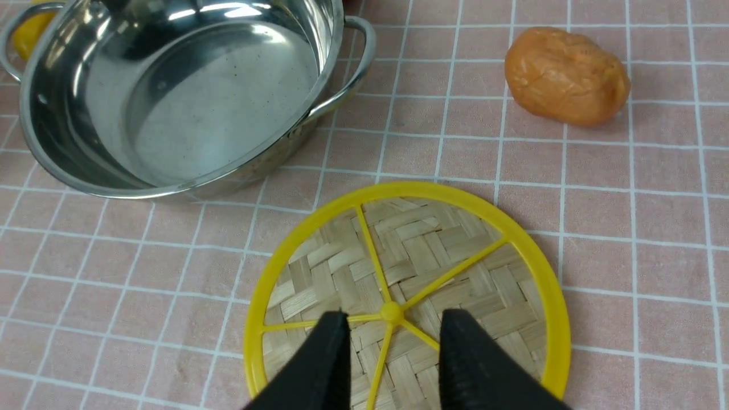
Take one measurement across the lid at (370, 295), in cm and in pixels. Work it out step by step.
Physical size: about 22.4 cm
Edges: (252, 295), (563, 295)
Size in the image = 563 - 252 = 311 px
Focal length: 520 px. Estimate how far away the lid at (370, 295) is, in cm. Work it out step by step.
Depth = focal length * physical size / size in the image = 520 * 22.4 / 311 = 37.5 cm
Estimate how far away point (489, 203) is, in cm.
40.3
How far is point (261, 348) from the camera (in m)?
0.375
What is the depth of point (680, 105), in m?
0.404
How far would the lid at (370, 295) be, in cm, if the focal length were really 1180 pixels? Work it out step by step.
Depth = focal length * physical size / size in the image = 1180 * 22.4 / 311 = 85.0 cm
